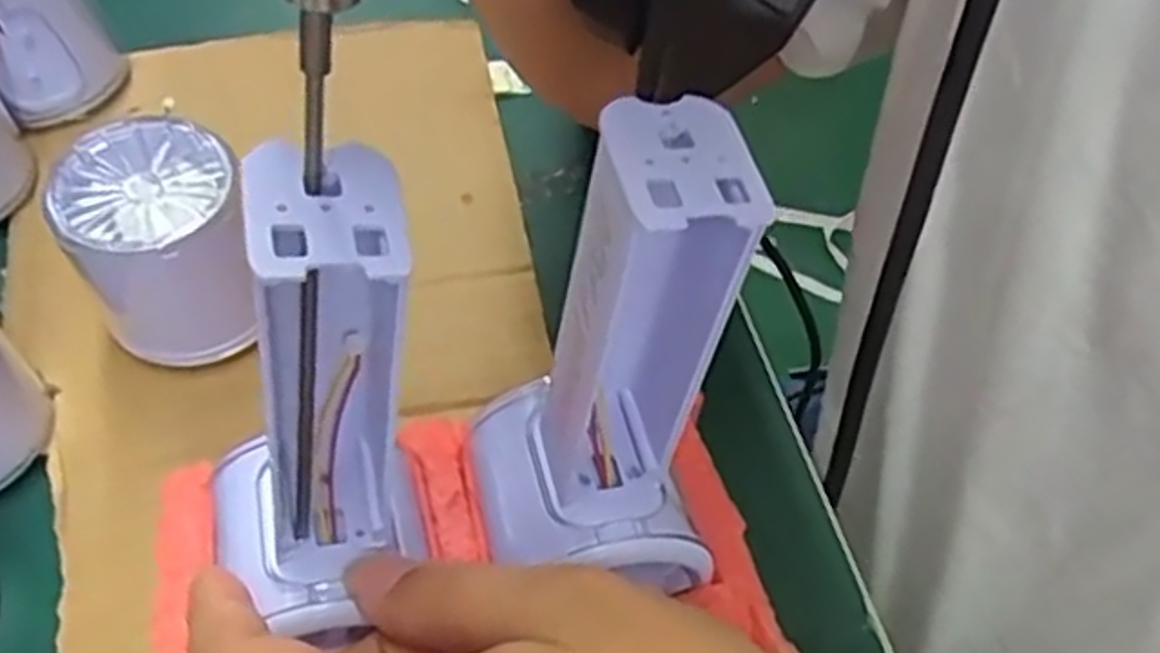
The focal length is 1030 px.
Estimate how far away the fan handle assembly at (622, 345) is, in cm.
22.6
